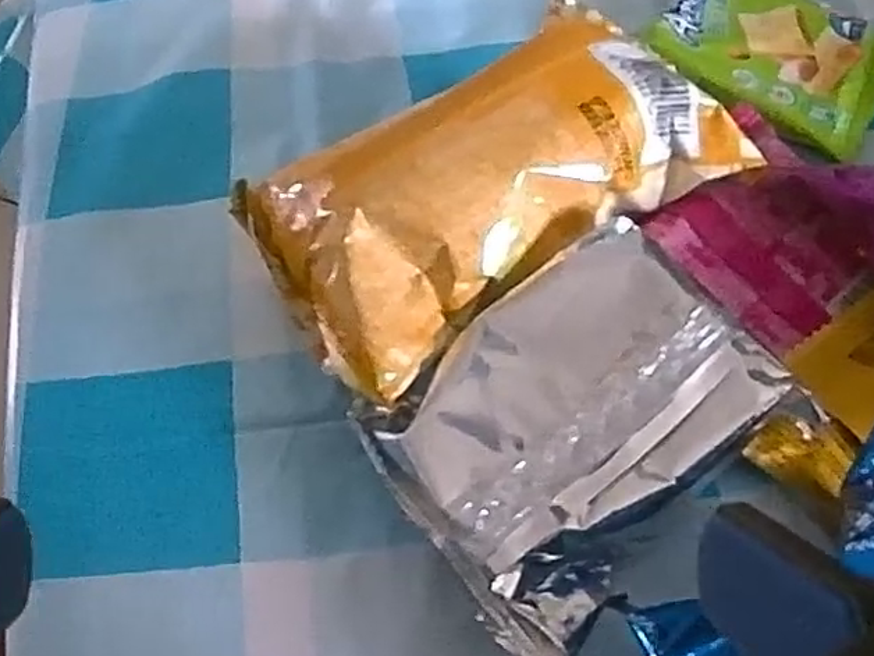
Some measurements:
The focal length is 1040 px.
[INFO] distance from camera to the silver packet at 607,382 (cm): 21.0
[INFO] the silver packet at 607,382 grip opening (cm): 7.7
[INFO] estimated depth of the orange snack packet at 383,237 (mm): 226
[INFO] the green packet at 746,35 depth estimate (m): 0.306
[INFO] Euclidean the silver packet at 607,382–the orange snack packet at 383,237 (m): 0.057
